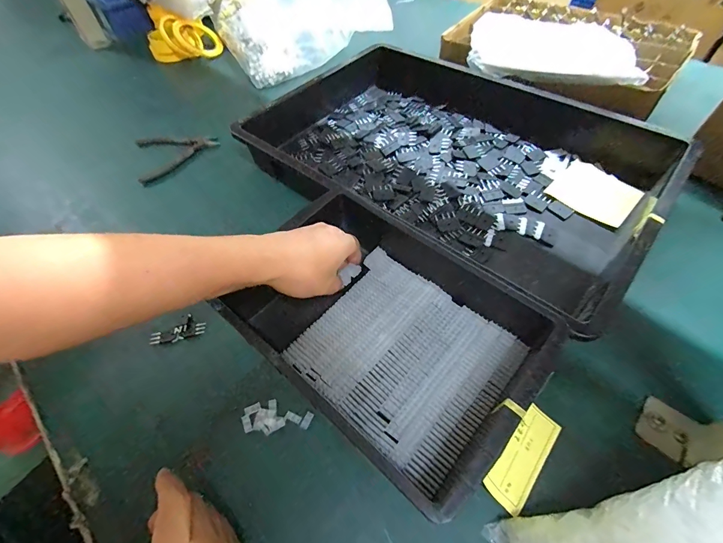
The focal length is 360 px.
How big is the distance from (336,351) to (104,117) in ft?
3.24

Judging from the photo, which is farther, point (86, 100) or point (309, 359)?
point (86, 100)

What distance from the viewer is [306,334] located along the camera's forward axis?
379 mm

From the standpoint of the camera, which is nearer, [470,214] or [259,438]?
[259,438]

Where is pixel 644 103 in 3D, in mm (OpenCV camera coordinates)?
(445, -264, 559)

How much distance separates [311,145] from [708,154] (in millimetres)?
587

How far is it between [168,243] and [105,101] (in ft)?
3.06

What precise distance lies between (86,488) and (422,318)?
36.1cm

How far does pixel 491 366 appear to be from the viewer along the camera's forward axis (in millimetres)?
352

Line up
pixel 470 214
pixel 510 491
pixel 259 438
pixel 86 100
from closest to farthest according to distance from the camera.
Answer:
pixel 510 491 → pixel 259 438 → pixel 470 214 → pixel 86 100

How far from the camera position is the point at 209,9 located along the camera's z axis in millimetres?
851

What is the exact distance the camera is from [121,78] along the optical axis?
35.84 inches

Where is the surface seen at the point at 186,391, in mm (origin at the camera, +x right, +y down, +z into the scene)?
(-191, 131, 389)

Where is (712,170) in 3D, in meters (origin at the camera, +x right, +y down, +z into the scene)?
(0.499, -0.143, 0.506)

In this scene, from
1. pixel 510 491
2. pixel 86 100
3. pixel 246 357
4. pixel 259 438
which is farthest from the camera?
pixel 86 100

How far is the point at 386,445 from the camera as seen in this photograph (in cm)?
31.5

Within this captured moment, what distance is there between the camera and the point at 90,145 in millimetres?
940

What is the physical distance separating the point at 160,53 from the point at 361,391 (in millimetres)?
913

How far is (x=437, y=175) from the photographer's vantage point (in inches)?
21.46

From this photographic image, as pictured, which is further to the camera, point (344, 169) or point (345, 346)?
point (344, 169)

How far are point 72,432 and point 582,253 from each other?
2.006 feet

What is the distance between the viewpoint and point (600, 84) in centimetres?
56.5

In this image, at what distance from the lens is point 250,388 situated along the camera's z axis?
0.38 m
